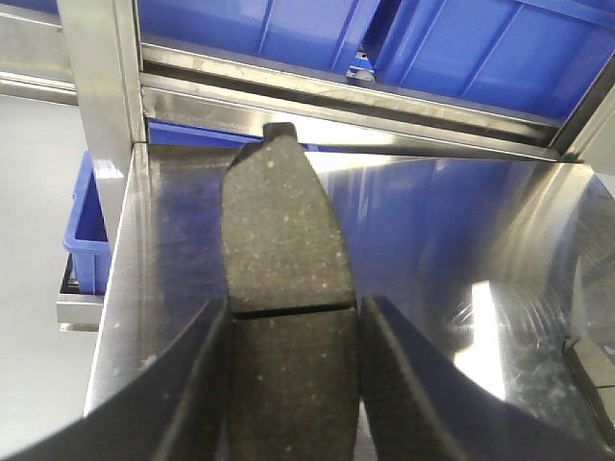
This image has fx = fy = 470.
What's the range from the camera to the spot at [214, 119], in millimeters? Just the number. 561
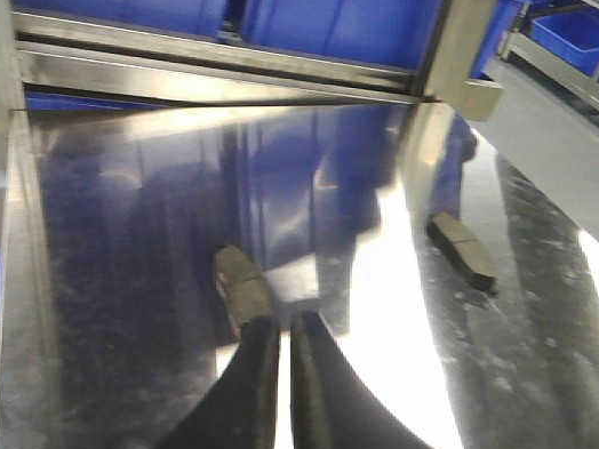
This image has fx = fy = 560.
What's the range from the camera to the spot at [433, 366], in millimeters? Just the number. 464
